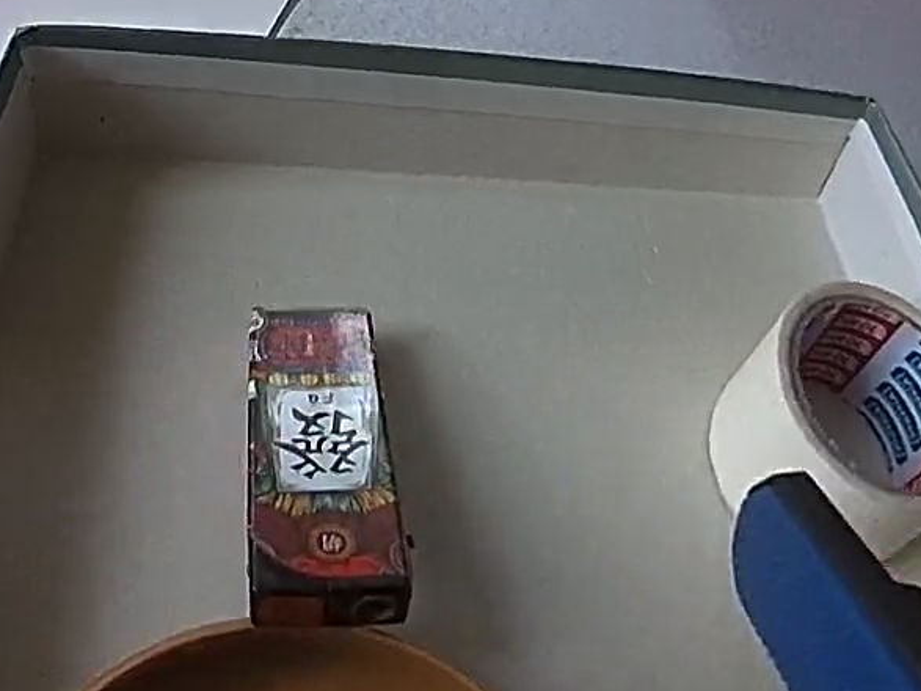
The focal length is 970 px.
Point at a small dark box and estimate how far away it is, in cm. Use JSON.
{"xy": [330, 556], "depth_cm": 13.3}
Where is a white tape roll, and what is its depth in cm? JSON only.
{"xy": [852, 393], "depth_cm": 18.9}
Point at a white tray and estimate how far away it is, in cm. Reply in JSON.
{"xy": [565, 250], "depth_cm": 21.4}
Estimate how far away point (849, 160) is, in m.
0.22
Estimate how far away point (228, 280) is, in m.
0.20
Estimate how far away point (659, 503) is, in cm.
17.3
